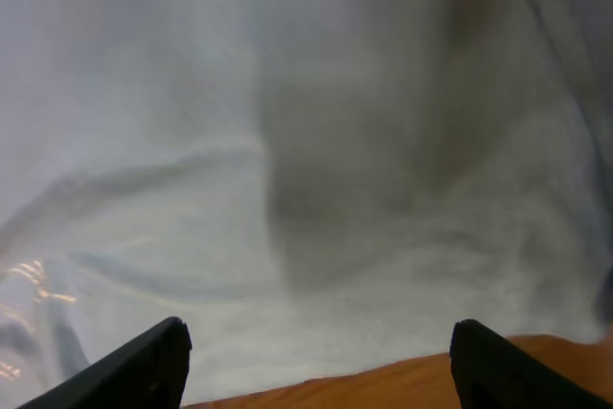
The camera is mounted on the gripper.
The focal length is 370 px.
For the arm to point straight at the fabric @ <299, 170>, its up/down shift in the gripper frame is 1.1 inches up.
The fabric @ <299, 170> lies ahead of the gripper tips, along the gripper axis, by 1.9 inches.
